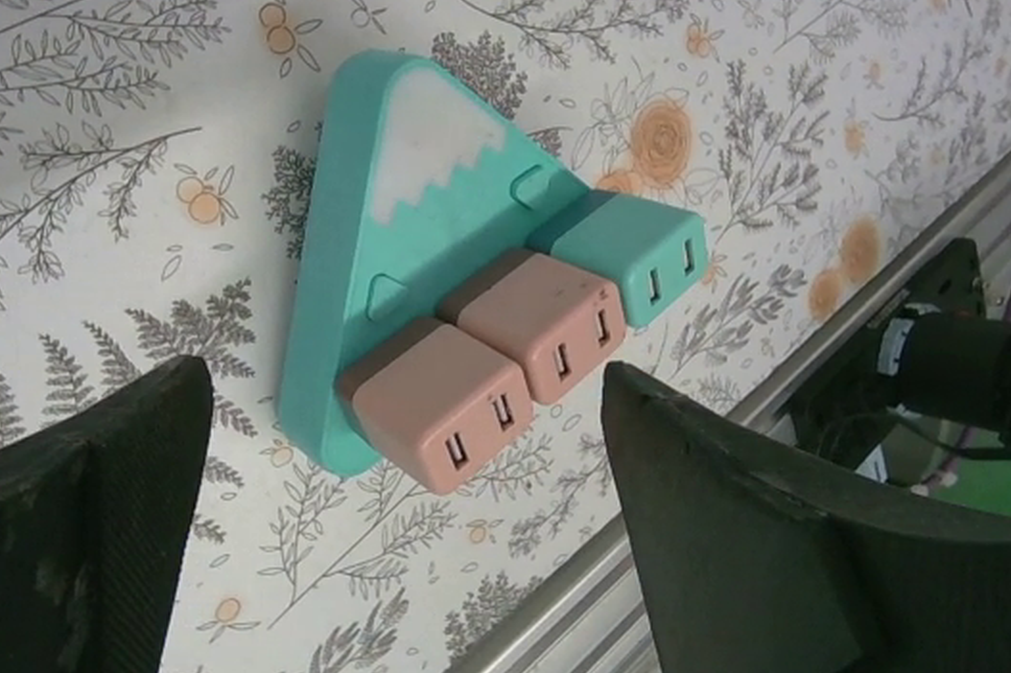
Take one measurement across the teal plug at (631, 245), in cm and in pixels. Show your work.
Real size ≈ 4.9 cm
Edge pixels: (574, 201), (688, 289)
Apparent size = √((688 − 574)² + (289 − 201)²) = 144 px
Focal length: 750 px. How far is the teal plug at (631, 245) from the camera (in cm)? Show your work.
Distance = focal length × real size / apparent size = 750 × 4.9 / 144 = 25.5 cm
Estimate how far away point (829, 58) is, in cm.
40.2
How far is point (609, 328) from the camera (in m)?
0.229
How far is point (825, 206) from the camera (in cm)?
41.5
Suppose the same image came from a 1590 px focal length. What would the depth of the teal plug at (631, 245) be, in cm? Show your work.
Distance = focal length × real size / apparent size = 1590 × 4.9 / 144 = 54.1 cm
